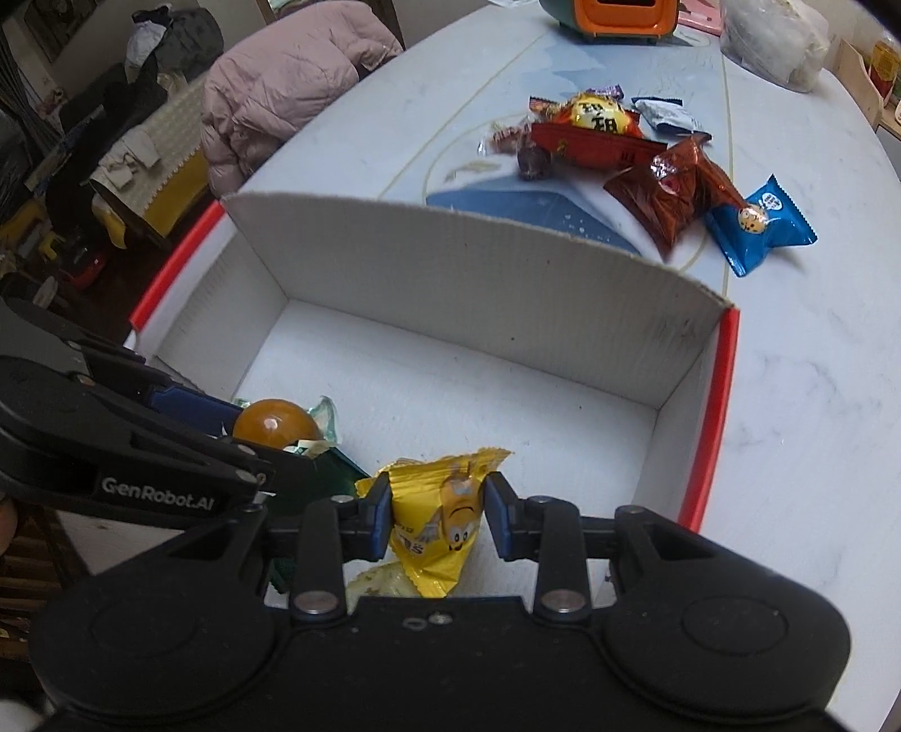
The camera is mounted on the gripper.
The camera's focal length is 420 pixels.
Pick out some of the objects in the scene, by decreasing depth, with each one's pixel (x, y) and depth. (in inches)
- pink puffer jacket: [266, 88], 29.9 in
- white small packet: [666, 116], 12.3 in
- brown round candy: [534, 163], 12.1 in
- red yellow snack packet: [596, 112], 10.3 in
- brown snack packet: [681, 184], 9.3 in
- blue snack packet: [771, 219], 8.9 in
- white cardboard box: [605, 373], 8.5 in

